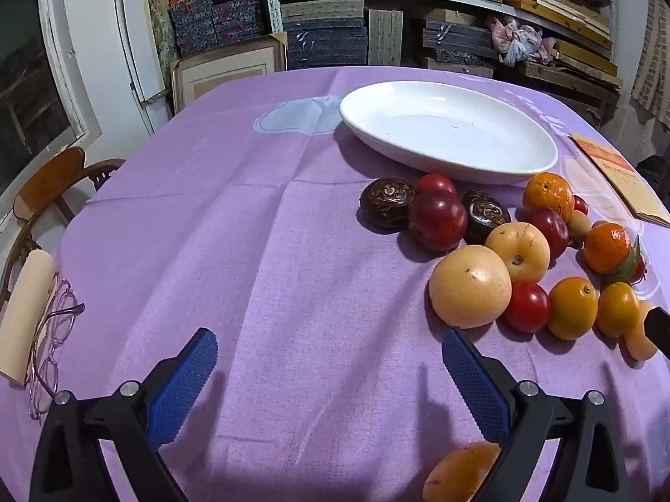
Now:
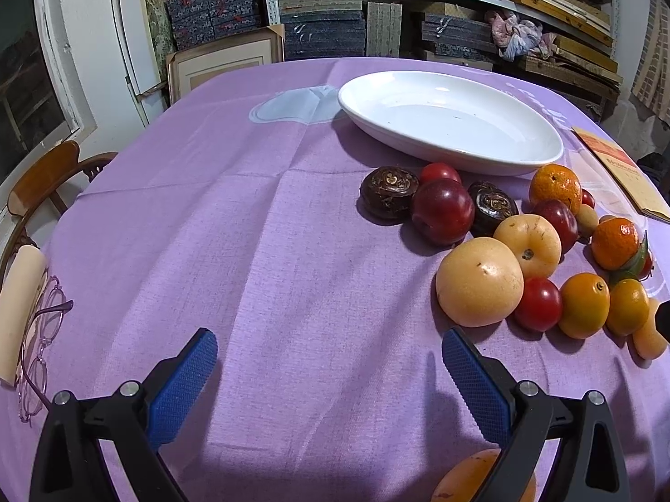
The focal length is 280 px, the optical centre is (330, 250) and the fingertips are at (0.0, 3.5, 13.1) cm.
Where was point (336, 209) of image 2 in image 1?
[337, 218]
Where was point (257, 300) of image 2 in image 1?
[263, 303]
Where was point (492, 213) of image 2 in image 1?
[485, 221]
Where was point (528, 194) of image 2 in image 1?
[522, 201]
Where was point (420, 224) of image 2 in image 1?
[416, 233]
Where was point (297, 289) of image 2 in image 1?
[300, 293]
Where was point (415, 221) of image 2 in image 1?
[411, 230]
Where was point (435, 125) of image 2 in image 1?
[432, 137]
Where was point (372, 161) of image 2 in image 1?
[372, 172]
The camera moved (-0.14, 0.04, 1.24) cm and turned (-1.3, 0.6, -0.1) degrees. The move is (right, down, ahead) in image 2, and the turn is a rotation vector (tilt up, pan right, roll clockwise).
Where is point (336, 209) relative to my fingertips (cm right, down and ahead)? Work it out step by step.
In image 1: (337, 218)
Lens distortion: small
Without the rotation = (337, 218) rotated by (1.3, -0.6, 0.1) degrees = (334, 212)
Disparity in y = 212 - 209 = 3 px, too small to triangulate
Depth: about 19.9 cm
Right of the camera = (x - centre x) * depth / focal length = (336 - 330) * 19.9 / 280 = 0.4 cm
Down from the camera = (y - centre y) * depth / focal length = (209 - 250) * 19.9 / 280 = -2.9 cm
Offset = (right, down, depth) - fingertips = (0.4, -2.9, 19.9) - (0.0, 3.5, 13.1) = (0.4, -6.4, 6.8) cm
Is that point where the fingertips would close? no
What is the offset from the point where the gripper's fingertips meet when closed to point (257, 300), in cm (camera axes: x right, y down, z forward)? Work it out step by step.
In image 1: (263, 303)
Lens distortion: small
Without the rotation = (263, 303) rotated by (1.3, -0.6, 0.1) degrees = (260, 296)
Disparity in y = 296 - 300 = -4 px, too small to triangulate
Depth: about 15.3 cm
Right of the camera = (x - centre x) * depth / focal length = (257 - 330) * 15.3 / 280 = -4.0 cm
Down from the camera = (y - centre y) * depth / focal length = (300 - 250) * 15.3 / 280 = 2.7 cm
Offset = (right, down, depth) - fingertips = (-4.0, 2.7, 15.3) - (0.0, 3.5, 13.1) = (-4.0, -0.8, 2.2) cm
Is that point where the fingertips would close? no
